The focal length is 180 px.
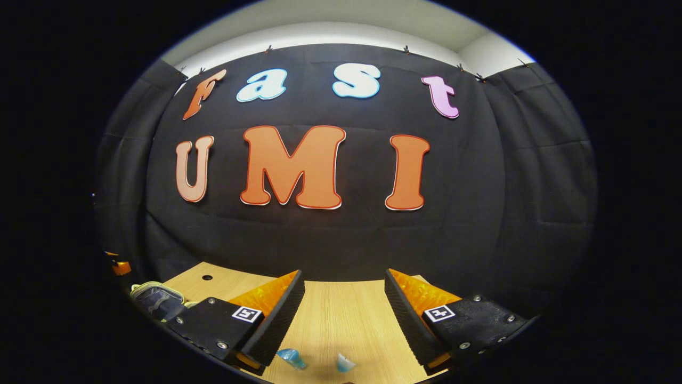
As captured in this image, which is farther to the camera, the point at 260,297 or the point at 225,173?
the point at 225,173

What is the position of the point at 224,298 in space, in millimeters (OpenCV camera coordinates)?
(-425, 413, 391)

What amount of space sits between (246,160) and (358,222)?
1.511 feet

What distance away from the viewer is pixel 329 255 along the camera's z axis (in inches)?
23.44

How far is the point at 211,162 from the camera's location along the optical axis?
1.625 feet

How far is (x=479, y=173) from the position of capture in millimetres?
585

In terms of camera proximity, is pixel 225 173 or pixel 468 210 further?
pixel 468 210

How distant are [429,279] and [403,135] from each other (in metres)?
0.74

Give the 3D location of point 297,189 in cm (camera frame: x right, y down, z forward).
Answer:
(-15.0, -2.5, 54.2)

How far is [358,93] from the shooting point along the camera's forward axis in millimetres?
517

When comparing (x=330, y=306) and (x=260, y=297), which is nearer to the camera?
(x=260, y=297)

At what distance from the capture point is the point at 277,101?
0.50 m

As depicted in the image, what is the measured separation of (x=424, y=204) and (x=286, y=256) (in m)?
0.56

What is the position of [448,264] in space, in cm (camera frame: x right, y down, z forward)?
(50.6, 37.1, 65.2)

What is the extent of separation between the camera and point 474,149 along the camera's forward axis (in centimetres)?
57.2

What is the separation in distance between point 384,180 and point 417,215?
202 mm

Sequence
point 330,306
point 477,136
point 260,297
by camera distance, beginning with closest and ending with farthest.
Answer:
point 260,297
point 330,306
point 477,136

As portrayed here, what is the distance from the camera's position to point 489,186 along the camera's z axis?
1.956 feet

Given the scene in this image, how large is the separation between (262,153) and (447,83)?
35.11 inches

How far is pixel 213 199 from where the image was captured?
1.682 ft

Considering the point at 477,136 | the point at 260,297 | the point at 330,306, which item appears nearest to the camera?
the point at 260,297

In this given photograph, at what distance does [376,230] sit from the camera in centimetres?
59.0

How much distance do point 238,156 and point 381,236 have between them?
2.005 ft
